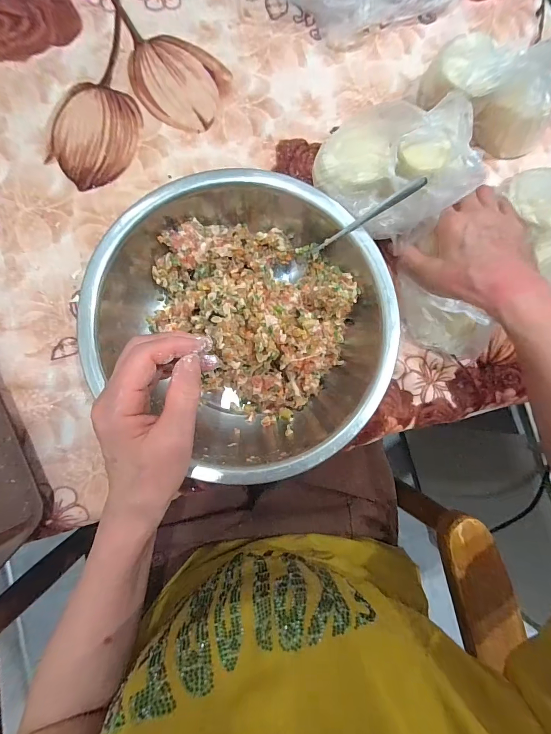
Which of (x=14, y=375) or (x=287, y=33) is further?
(x=287, y=33)

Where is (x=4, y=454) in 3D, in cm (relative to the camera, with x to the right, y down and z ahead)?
(-27.5, 8.9, 34.2)

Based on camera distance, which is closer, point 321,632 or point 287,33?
point 321,632

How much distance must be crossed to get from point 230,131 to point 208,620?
49.0 centimetres

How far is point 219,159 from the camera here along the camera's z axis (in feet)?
1.299

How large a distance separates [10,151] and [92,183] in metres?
0.098

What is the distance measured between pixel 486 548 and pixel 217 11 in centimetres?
69.4

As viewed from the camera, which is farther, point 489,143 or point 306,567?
point 489,143

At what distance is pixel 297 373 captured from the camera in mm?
341

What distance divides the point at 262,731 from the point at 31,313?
15.96 inches

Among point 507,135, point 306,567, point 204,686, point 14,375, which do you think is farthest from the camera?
point 507,135

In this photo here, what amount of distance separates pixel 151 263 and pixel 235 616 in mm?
327

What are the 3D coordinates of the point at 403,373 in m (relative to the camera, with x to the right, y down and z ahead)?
(0.145, 0.008, 0.380)

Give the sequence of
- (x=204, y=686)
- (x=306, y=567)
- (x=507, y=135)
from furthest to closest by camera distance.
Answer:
1. (x=507, y=135)
2. (x=306, y=567)
3. (x=204, y=686)

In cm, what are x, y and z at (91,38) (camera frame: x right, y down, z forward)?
(-22.1, -39.5, 40.3)

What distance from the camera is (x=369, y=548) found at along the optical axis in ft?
1.338

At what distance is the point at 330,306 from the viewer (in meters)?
0.330

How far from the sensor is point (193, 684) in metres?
0.208

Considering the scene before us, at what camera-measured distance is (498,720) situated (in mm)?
190

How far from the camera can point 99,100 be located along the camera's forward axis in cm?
39.6

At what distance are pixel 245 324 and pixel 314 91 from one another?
31.8 cm

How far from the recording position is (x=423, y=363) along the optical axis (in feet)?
1.261

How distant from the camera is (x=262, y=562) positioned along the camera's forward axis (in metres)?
0.321
